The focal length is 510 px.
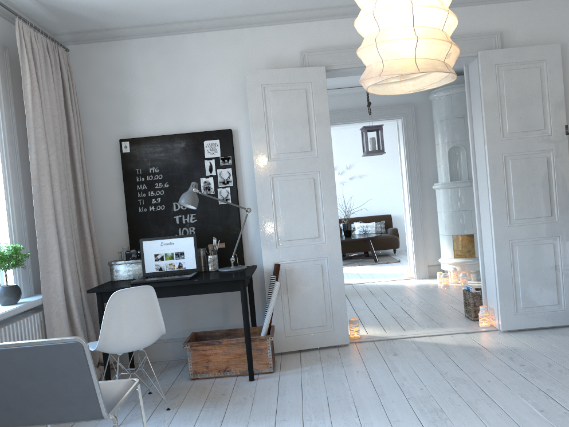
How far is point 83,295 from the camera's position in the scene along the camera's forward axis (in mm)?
3873

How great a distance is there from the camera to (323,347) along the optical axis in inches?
169

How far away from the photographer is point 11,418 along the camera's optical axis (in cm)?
203

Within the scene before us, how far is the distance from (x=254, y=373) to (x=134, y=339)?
1.04m

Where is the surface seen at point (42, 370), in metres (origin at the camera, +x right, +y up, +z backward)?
(-0.94, -0.61, -1.97)

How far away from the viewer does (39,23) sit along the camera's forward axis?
3989mm

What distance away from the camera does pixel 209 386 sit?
359 centimetres

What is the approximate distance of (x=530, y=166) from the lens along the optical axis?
4196 millimetres

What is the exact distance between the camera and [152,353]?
435 cm

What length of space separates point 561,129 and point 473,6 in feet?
4.13

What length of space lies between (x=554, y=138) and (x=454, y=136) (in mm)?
2601

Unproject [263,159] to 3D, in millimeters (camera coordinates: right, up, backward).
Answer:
(-173, 440, -4157)

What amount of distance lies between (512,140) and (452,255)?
290 centimetres

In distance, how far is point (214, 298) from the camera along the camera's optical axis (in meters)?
4.35

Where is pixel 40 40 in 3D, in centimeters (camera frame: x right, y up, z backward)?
(-179, 127, -374)

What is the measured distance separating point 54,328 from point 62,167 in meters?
1.17

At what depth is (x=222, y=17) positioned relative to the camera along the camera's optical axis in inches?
166

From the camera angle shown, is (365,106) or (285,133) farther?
(365,106)

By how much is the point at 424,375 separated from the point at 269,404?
1.08 m

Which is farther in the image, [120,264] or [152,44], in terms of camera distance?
[152,44]

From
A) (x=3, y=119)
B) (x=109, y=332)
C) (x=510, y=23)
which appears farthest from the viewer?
(x=510, y=23)

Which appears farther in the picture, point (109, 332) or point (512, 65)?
point (512, 65)

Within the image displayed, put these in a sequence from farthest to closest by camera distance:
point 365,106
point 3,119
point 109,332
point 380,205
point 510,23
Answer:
point 380,205 > point 365,106 > point 510,23 > point 3,119 > point 109,332
